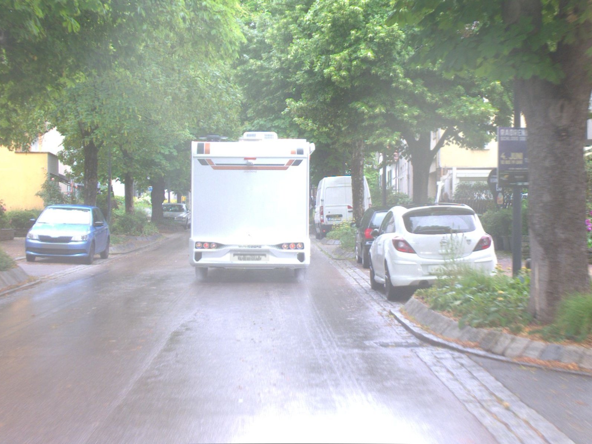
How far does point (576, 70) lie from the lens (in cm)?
1303

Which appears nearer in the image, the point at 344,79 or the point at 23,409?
the point at 23,409

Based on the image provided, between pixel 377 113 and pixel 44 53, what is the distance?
1061cm

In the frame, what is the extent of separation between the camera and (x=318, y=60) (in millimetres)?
31481

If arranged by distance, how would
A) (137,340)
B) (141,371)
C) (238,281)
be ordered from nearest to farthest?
(141,371) → (137,340) → (238,281)

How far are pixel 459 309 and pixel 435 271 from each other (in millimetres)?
4227

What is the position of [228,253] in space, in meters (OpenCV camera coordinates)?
(-1.22, 0.57, 22.99)

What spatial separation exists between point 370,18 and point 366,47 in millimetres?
728

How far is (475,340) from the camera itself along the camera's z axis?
12.9 m

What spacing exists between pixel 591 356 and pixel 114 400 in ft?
14.2

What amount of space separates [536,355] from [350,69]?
19.6 m

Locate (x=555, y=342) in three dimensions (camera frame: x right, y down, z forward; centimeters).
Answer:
(244, 113, 1195)

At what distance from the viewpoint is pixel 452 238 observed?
19.2 metres

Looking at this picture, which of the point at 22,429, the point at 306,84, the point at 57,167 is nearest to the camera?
the point at 22,429

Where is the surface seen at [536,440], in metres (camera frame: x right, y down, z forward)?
(1.58, 1.42, 8.32)

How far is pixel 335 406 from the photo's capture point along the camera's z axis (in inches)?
373

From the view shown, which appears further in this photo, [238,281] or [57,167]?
[57,167]

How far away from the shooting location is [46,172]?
63.8 metres

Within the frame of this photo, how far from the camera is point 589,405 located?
9.64 m

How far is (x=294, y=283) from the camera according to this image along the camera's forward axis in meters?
23.0

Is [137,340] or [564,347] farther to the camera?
[137,340]

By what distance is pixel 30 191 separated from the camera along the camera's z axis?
209 feet

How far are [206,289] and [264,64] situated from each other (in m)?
11.9
